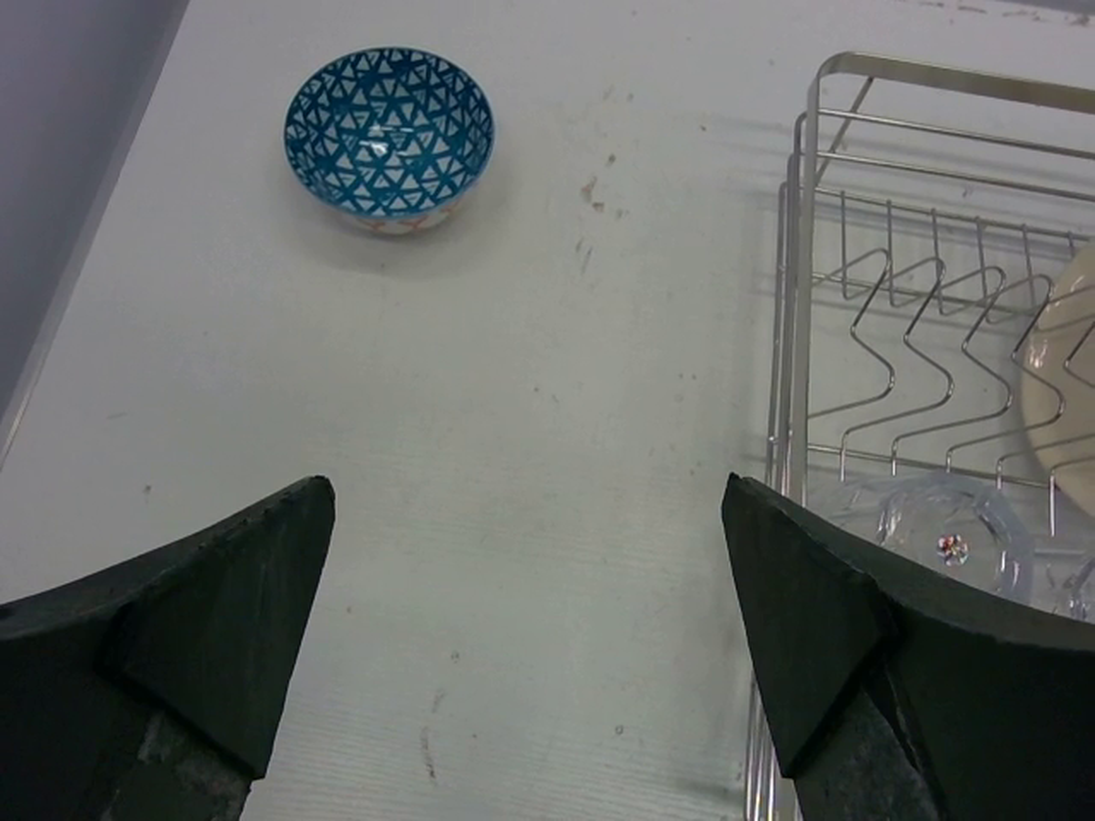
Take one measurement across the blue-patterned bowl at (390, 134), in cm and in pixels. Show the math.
Actual size ≈ 10.6 cm
Edges: (343, 212), (434, 55)
Apparent size = √((434 − 343)² + (212 − 55)²) = 181 px
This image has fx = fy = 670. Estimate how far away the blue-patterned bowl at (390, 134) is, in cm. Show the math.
Distance from the camera = focal length × actual size / apparent size = 670 × 10.6 / 181 = 39.2 cm
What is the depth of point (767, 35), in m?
0.48
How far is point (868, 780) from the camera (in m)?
0.09
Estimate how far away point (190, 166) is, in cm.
42.2
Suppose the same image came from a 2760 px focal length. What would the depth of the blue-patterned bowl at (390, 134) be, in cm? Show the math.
Distance from the camera = focal length × actual size / apparent size = 2760 × 10.6 / 181 = 161.6 cm
